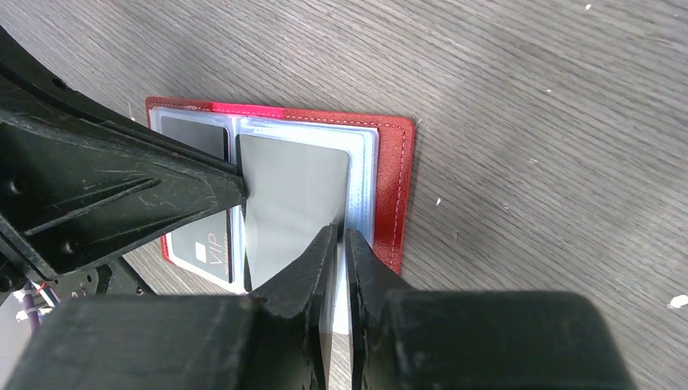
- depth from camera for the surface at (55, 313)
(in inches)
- 1.3 inches.
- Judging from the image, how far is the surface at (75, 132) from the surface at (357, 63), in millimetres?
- 109 millimetres.
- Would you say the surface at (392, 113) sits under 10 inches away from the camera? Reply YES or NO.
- YES.
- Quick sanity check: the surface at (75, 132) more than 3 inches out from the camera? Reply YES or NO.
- YES.
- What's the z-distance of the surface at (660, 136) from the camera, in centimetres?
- 10.4 centimetres.
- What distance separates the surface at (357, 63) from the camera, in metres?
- 0.146 metres.
